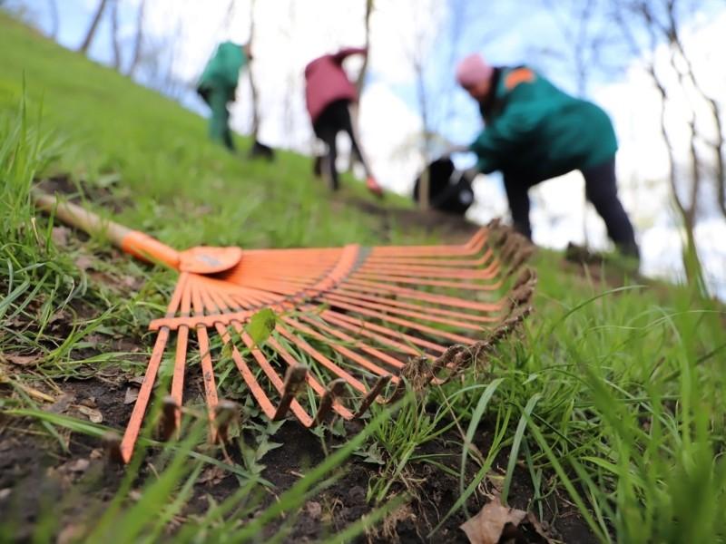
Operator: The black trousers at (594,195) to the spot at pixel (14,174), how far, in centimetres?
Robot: 252.0 centimetres
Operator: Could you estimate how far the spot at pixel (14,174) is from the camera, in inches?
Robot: 58.8 inches
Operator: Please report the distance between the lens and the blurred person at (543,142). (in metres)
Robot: 3.001 metres
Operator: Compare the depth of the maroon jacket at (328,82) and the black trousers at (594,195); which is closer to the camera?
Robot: The black trousers
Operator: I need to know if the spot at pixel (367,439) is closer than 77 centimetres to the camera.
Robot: No
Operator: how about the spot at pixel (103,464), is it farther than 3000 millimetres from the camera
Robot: No
